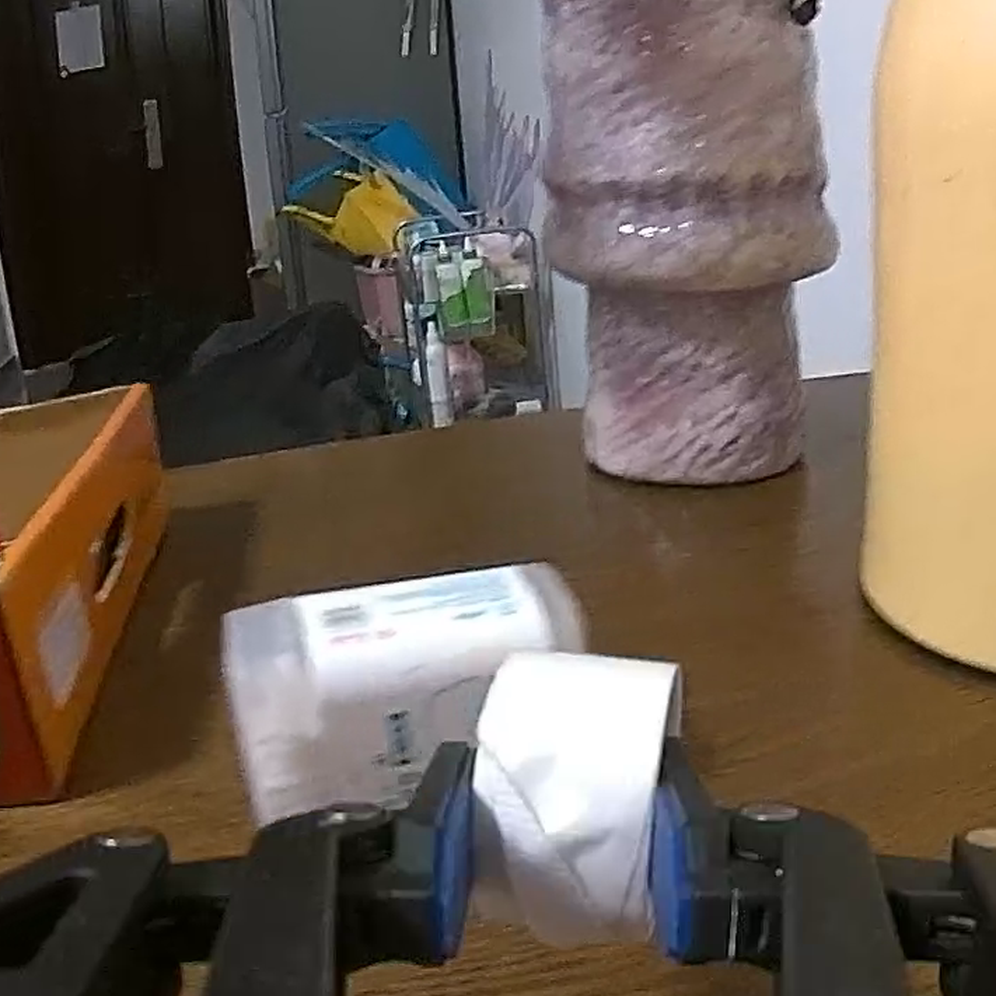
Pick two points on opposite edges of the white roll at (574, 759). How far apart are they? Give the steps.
Real span: about 3.9 cm
Edge pixels: (555, 943), (585, 655)
Span in pixels = sqrt((585 - 555)^2 + (943 - 655)^2) = 290 px
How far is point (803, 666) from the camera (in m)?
0.332
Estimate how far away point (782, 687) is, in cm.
32.1
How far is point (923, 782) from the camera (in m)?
0.271
